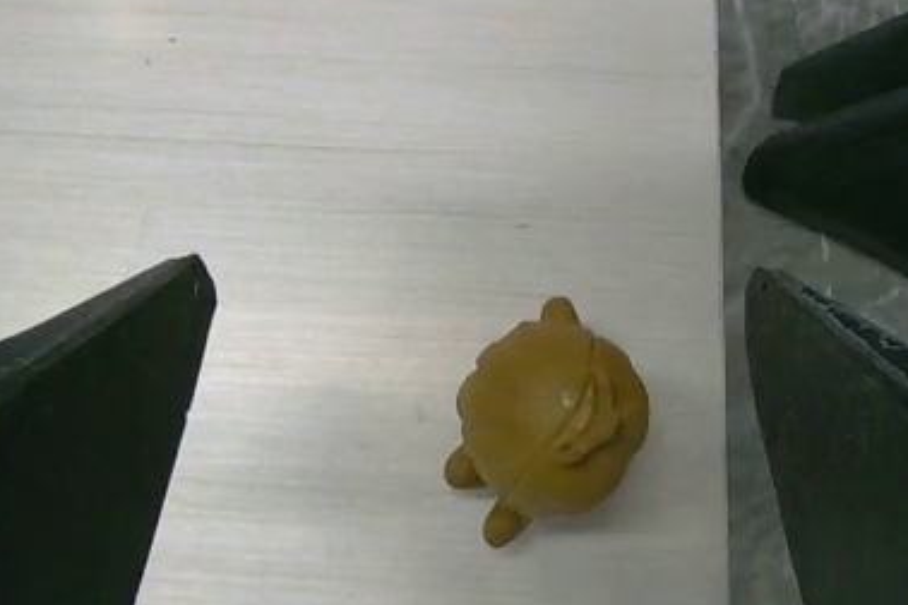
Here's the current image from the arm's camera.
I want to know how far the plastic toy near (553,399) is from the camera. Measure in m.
Estimated at 0.167 meters.
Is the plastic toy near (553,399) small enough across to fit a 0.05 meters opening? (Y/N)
Y
